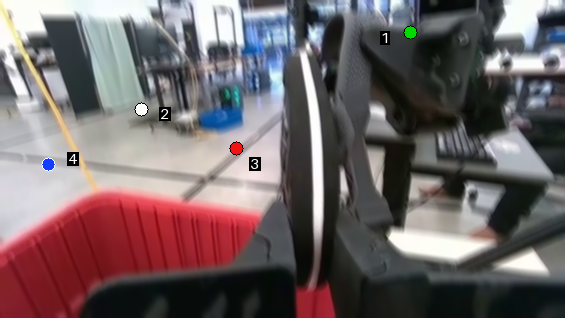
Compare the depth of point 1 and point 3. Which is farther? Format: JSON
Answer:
{"value": "point 3"}
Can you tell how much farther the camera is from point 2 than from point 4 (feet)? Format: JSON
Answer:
{"value_ft": 6.9}
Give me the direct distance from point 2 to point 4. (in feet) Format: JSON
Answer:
{"value_ft": 7.7}
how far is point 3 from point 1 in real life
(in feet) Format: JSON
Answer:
{"value_ft": 11.3}
